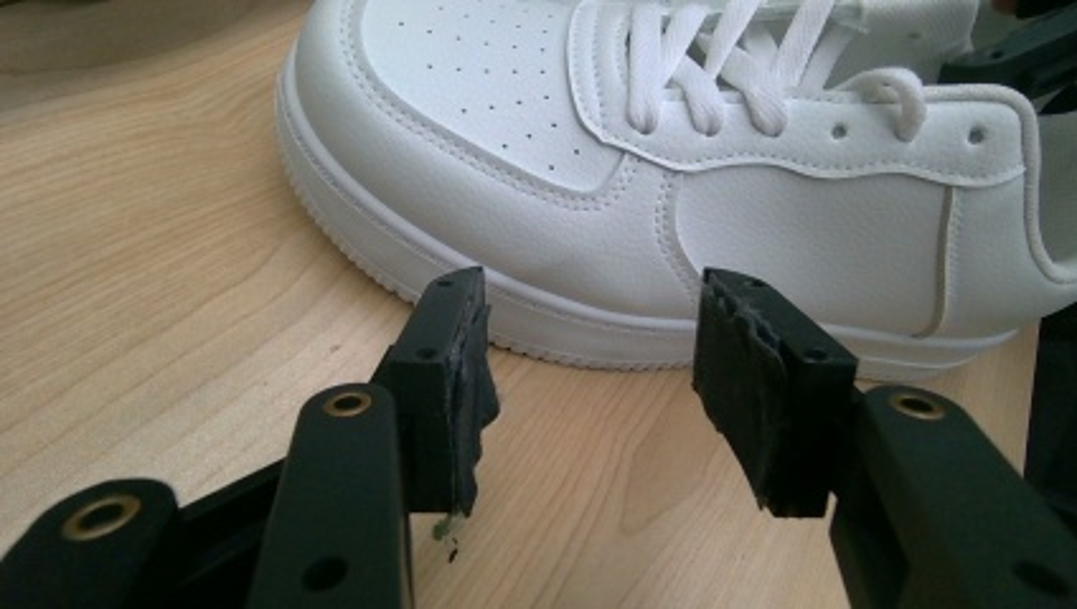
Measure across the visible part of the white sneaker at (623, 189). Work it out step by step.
Real size ≈ 19.6 cm
Edges: (298, 189), (1035, 189)
Apparent size = 1035 − 298 = 737 px
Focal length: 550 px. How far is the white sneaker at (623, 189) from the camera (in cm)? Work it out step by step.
Distance from the camera = focal length × real size ÷ apparent size = 550 × 19.6 ÷ 737 = 14.6 cm
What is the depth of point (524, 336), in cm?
16.4
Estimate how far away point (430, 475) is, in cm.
7.8
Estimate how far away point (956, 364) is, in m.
0.189
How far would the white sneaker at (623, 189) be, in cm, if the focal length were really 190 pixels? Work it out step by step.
Distance from the camera = focal length × real size ÷ apparent size = 190 × 19.6 ÷ 737 = 5.1 cm
